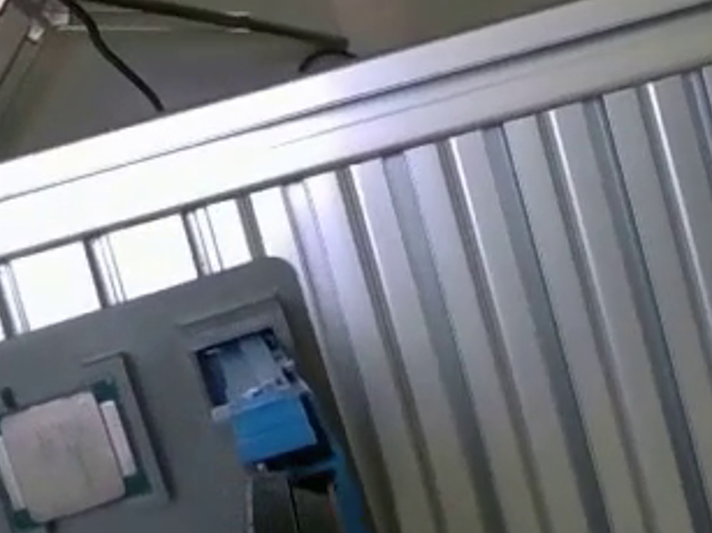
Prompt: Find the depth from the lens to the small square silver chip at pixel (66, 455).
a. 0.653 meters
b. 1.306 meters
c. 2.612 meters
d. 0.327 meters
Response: d. 0.327 meters

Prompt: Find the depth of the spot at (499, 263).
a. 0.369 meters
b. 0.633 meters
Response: a. 0.369 meters

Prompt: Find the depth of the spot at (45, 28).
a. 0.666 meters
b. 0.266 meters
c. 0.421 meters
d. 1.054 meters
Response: d. 1.054 meters

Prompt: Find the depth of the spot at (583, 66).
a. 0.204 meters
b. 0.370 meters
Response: b. 0.370 meters

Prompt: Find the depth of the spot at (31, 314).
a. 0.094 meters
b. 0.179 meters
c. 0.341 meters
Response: c. 0.341 meters

